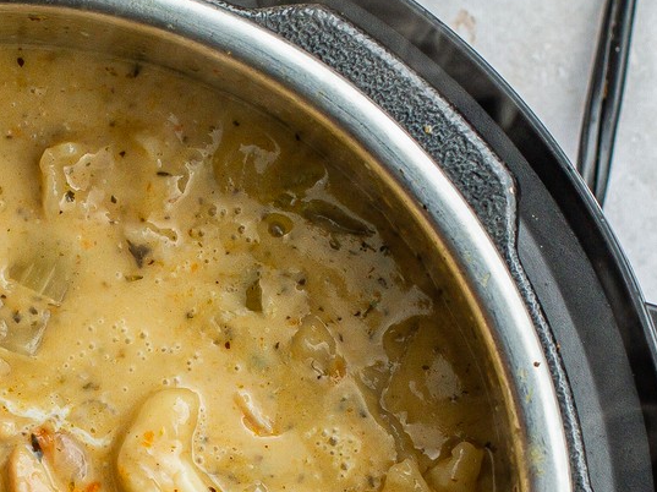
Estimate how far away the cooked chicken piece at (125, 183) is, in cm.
63.9
